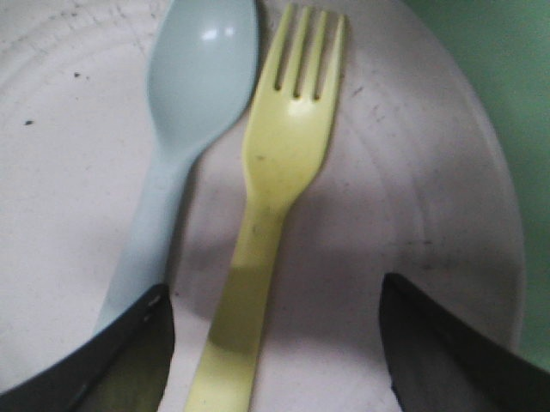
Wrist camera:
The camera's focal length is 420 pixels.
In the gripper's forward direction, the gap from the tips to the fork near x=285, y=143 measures 24 millimeters.
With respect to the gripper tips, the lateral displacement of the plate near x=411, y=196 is 38 millimeters to the right.
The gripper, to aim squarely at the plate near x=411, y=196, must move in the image up.
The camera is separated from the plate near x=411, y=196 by 124 millimeters.
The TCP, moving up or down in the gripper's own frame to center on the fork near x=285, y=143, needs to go 41 millimeters up.
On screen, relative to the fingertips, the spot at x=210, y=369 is lower.
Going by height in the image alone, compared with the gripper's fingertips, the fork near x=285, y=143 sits higher.
